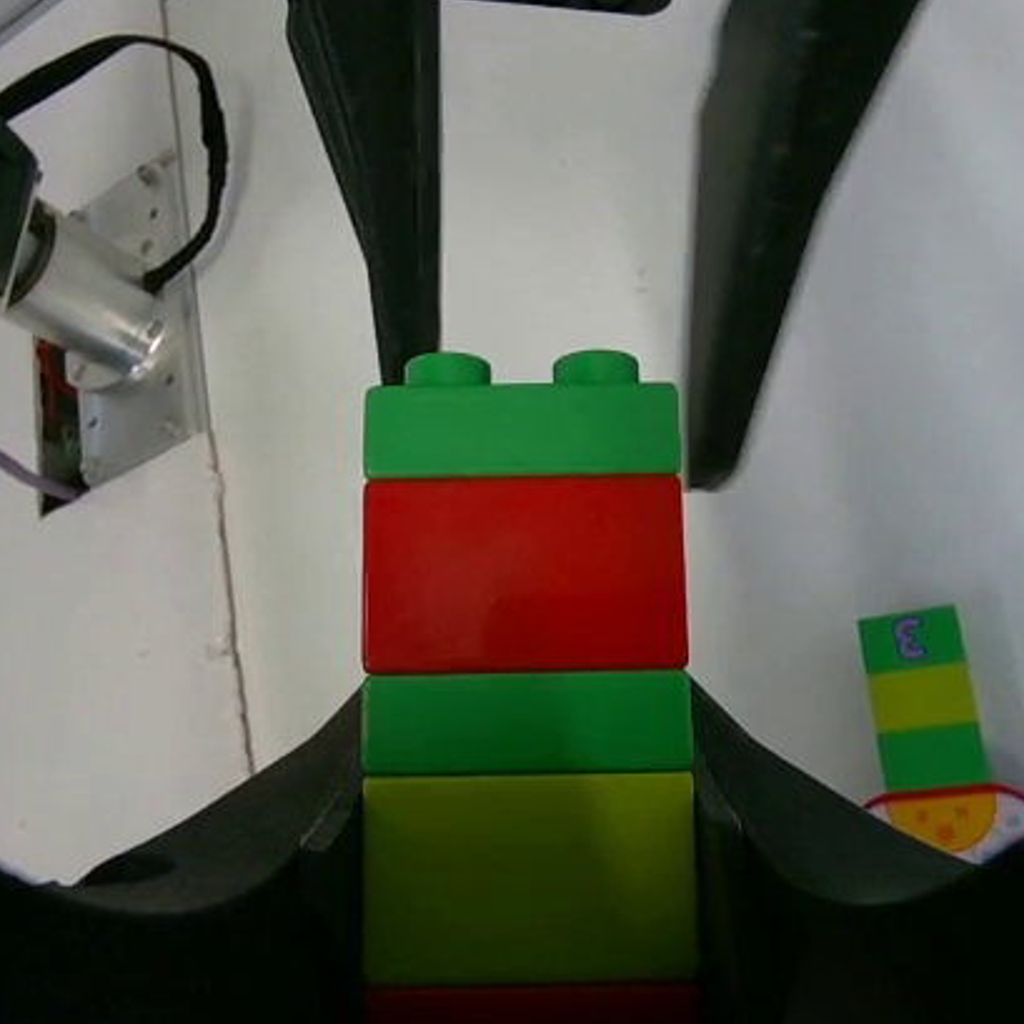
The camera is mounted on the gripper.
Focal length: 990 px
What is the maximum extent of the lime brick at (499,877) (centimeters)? 3.1 centimeters
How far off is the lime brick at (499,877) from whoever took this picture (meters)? 0.091 meters
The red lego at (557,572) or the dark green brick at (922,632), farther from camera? the dark green brick
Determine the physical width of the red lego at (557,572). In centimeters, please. 1.8 centimeters
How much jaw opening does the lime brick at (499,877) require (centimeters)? 1.8 centimeters
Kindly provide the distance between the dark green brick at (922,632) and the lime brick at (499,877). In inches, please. 10.4 inches
